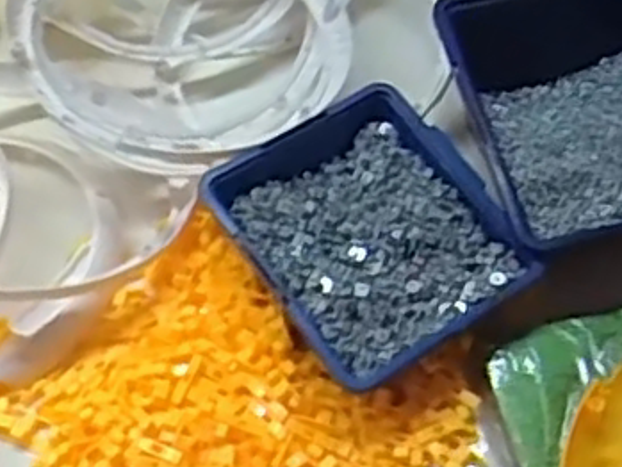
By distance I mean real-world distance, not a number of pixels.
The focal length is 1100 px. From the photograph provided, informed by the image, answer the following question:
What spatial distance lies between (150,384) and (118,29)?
255 millimetres

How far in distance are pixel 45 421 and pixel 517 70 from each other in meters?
0.33

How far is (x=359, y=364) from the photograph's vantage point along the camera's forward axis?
0.51m

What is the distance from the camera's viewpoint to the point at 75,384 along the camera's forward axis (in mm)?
548

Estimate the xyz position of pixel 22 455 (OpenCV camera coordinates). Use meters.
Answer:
(-0.138, 0.106, 0.532)

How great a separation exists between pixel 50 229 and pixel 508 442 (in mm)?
276

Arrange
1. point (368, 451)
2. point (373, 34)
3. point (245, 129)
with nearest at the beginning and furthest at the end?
point (368, 451) → point (245, 129) → point (373, 34)

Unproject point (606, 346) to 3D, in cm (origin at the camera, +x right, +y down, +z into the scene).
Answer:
(14.6, 5.6, 53.3)

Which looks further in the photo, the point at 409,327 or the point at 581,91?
the point at 581,91

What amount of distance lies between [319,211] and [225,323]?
0.07 meters

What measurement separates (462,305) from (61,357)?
0.21 m

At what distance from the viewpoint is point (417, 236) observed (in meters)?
0.55

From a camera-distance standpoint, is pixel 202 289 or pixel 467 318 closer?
pixel 467 318

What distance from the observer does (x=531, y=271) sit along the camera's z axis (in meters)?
0.53

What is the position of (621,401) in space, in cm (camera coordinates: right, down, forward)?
(14.2, 7.7, 49.4)

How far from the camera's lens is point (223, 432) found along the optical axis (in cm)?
51.1

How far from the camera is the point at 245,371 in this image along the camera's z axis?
21.00 inches

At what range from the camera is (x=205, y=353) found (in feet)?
1.77

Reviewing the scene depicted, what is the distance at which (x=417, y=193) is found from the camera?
0.56m

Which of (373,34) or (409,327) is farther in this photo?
(373,34)

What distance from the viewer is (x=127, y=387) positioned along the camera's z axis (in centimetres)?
53.7

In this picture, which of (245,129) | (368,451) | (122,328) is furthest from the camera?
(245,129)

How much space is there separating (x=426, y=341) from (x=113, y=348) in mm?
159
